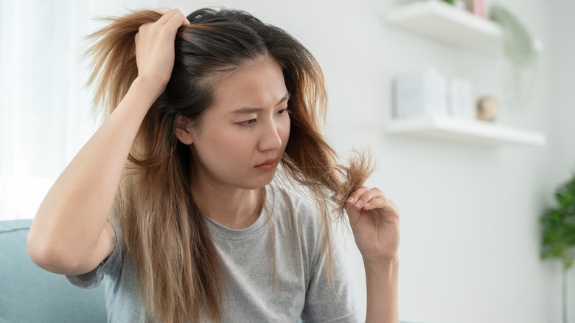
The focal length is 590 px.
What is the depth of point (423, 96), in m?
2.365
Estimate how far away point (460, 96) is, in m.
2.516
